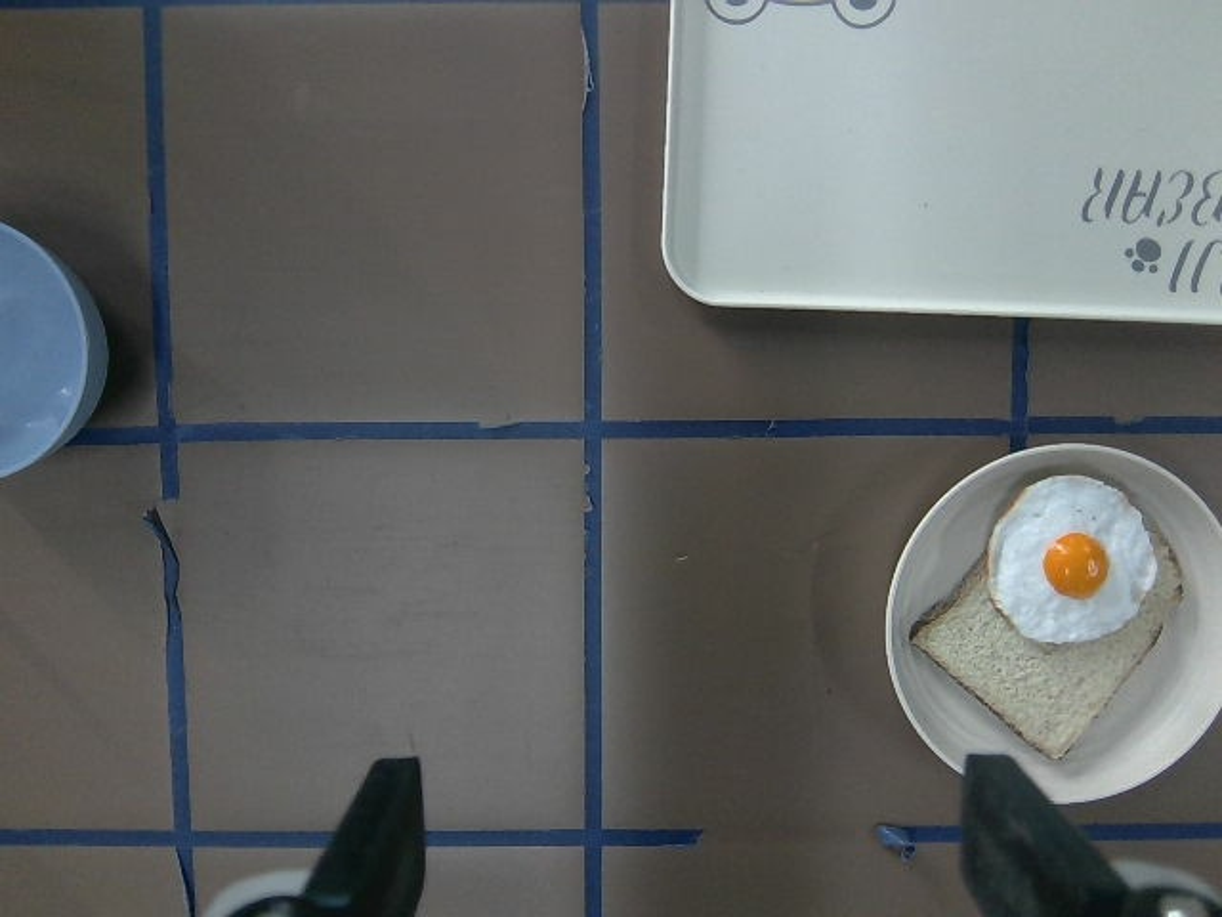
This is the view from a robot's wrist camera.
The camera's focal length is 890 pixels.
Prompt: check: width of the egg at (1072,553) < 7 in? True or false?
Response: true

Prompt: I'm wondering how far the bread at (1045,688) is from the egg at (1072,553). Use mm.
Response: approximately 79 mm

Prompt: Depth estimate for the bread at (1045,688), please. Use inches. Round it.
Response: approximately 19 in

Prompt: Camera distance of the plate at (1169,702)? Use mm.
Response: approximately 499 mm

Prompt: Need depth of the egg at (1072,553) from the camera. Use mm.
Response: approximately 475 mm

